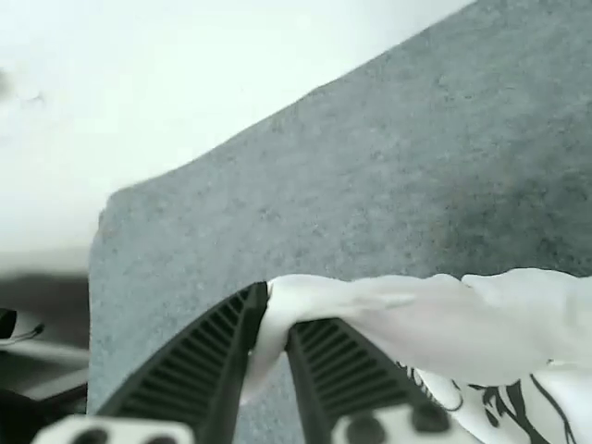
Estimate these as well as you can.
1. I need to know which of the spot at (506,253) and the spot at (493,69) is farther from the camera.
the spot at (493,69)
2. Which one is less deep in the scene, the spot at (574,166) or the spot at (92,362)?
the spot at (574,166)
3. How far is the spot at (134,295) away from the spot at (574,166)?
19.3 in
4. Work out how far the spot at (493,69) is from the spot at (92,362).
22.0 in
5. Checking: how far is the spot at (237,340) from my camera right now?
4.1 in
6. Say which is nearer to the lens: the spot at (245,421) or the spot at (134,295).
the spot at (245,421)
